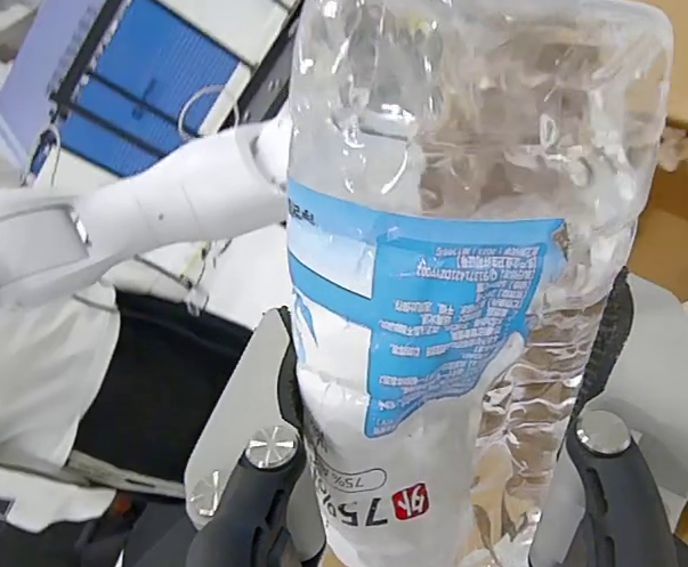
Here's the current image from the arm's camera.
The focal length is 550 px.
The z-distance from the camera to pixel <511, 377> is 10.2 cm.
From the viewpoint of this photo, pixel <610, 480> is 7.2 cm away.
The real-world distance between pixel <14, 372> and pixel <348, 39> is approximately 78.0 cm.
As the crow flies, pixel <610, 480> to pixel <47, 412> is 79.7 cm.
